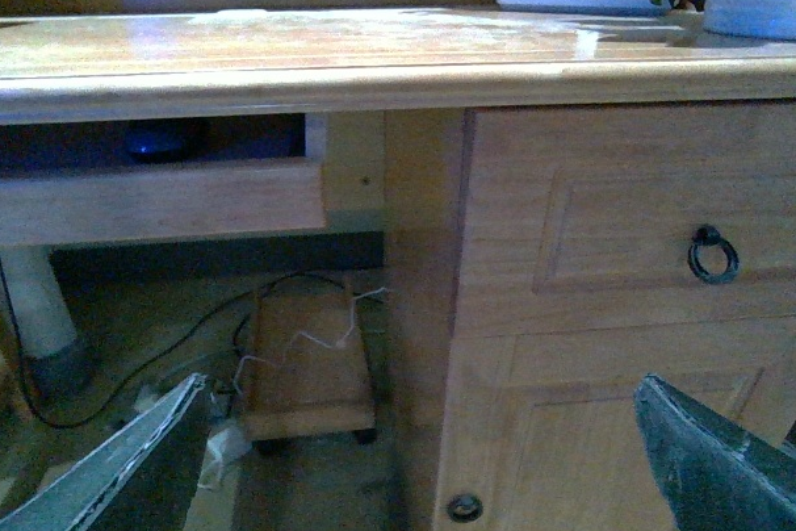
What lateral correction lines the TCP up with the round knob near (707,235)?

right 0.243 meters

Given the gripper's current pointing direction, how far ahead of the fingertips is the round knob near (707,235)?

~0.283 meters

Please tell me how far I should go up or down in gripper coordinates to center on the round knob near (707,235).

down 0.100 meters

